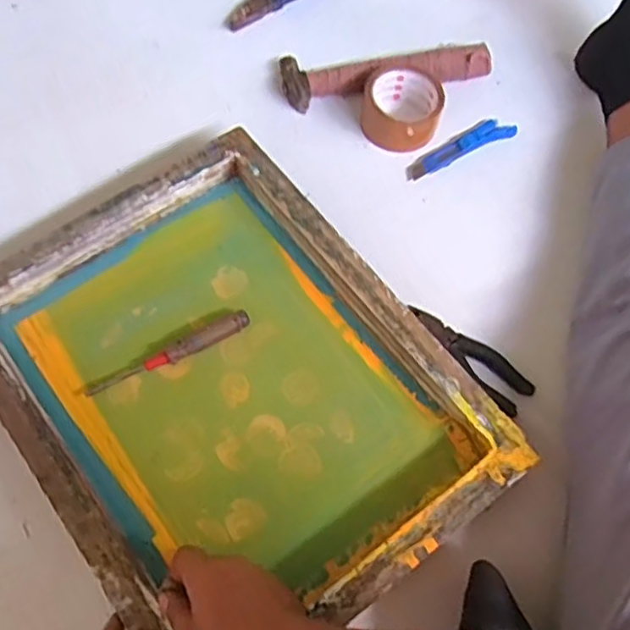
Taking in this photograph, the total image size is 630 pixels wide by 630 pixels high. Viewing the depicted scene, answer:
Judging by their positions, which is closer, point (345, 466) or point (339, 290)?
point (345, 466)

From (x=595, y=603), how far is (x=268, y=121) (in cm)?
59.5

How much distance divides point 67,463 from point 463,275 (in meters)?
0.441

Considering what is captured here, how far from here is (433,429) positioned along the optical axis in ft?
1.990

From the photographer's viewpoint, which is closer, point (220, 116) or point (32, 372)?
point (32, 372)

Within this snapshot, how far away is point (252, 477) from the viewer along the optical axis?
587mm

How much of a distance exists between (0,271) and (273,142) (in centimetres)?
33.5

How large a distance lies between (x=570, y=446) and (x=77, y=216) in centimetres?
52.4

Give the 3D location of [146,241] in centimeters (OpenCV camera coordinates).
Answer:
(-17.8, -7.8, 67.5)

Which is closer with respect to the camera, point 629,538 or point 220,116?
point 629,538

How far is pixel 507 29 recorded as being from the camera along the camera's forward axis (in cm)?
82.7

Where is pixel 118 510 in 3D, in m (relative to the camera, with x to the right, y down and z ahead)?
(-0.176, 0.175, 0.573)

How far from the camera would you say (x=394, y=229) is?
0.726 meters

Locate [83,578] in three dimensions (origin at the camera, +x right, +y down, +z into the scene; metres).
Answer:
(-0.198, 0.225, 0.544)

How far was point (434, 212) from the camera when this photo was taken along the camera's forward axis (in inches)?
28.37

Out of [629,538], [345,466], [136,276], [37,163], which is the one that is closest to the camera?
[629,538]

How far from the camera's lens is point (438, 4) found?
87.9cm

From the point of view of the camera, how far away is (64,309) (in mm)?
636

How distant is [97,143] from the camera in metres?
0.743

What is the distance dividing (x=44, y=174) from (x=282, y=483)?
0.446m

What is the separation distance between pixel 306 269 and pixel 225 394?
0.155 meters

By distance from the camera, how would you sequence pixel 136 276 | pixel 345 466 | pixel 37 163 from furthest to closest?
pixel 37 163 → pixel 136 276 → pixel 345 466

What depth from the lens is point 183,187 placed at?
0.669m
